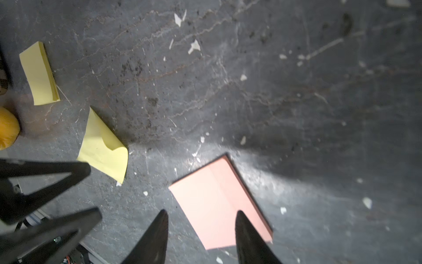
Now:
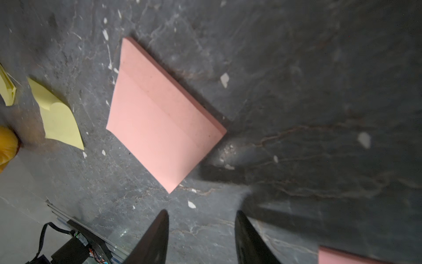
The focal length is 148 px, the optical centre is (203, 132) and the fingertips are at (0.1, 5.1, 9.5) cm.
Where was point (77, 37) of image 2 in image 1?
[173, 124]
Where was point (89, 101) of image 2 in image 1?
[156, 159]
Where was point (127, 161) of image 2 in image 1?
[169, 210]
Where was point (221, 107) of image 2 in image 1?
[276, 225]
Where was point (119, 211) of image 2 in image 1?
[132, 237]
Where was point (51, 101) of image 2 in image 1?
[114, 143]
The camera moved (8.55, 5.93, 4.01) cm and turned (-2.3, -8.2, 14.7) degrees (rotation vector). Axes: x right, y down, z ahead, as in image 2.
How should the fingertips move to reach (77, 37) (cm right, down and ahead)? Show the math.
Same point in image 1: (173, 124)
Lens distortion: small
With the camera's turn undone = (173, 124) rotated by (2.3, 8.2, -14.7) degrees = (193, 123)
Parallax in x = 193 - 77 = 116 px
Pixels from centre = 193 - 203 = -10 px
Depth = (focal length * move right - pixels from centre * move ahead) / parallax = (148 * 8.55 - (-10) * 4.01) / 116 = (1265.4 - (-40.1)) / 116 = 1305.5 / 116 = 11.3 cm
Right of the camera ~ -9.6 cm
Down from the camera ~ -6.7 cm
Offset = (right, down, depth) - fingertips = (-9.6, -6.7, 11.3) - (0.1, 5.1, 9.5) = (-9.7, -11.8, 1.8) cm
Between the fingers? no
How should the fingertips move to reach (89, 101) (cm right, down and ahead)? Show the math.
Same point in image 1: (156, 159)
Lens distortion: small
With the camera's turn undone = (156, 159) rotated by (2.3, 8.2, -14.7) degrees = (186, 160)
Parallax in x = 186 - 89 = 97 px
Pixels from centre = 186 - 203 = -17 px
Depth = (focal length * move right - pixels from centre * move ahead) / parallax = (148 * 8.55 - (-17) * 4.01) / 97 = (1265.4 - (-68.17)) / 97 = 1333.57 / 97 = 13.7 cm
Right of the camera ~ -10.5 cm
Down from the camera ~ -2.7 cm
Offset = (right, down, depth) - fingertips = (-10.5, -2.7, 13.7) - (0.1, 5.1, 9.5) = (-10.6, -7.8, 4.2) cm
Between the fingers? no
